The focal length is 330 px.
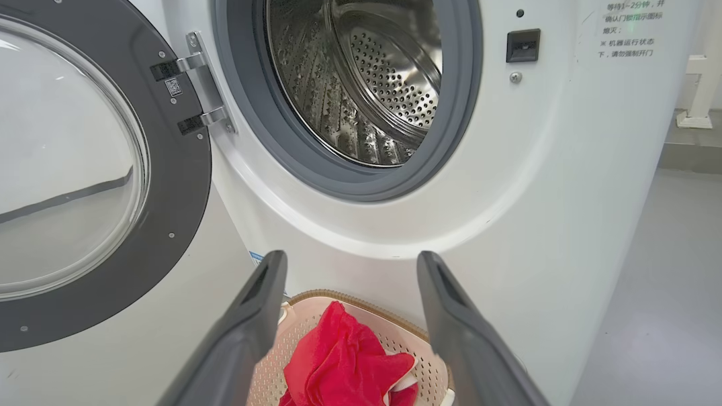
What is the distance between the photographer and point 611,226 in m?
0.26

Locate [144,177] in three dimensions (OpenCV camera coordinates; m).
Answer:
(-0.284, -0.034, 0.415)

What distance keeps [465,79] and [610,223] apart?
158 millimetres

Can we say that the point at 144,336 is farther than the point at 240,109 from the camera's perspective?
Yes

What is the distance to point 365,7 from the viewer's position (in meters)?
0.60

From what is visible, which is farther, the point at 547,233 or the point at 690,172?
the point at 690,172

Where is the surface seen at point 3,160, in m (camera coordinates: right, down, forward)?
(-0.379, -0.045, 0.314)

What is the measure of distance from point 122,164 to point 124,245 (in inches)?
4.43

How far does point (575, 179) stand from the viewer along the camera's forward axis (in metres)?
0.26

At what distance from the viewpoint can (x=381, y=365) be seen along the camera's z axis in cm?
41.0

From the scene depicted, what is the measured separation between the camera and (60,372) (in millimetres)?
630

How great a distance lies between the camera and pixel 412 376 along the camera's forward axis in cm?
45.0

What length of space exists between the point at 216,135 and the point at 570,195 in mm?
454

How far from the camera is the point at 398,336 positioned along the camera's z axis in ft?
1.49

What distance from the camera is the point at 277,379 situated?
493mm

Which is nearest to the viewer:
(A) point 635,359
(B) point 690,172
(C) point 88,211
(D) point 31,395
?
(C) point 88,211

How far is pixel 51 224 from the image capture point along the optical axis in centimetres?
36.4

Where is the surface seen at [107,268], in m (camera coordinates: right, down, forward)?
(-0.344, 0.088, 0.421)

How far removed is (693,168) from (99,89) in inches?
46.33

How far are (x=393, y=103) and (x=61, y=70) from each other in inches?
20.55

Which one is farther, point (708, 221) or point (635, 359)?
point (708, 221)

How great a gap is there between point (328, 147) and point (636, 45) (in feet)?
1.22

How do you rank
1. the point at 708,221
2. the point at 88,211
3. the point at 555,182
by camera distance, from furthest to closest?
the point at 708,221 > the point at 88,211 > the point at 555,182
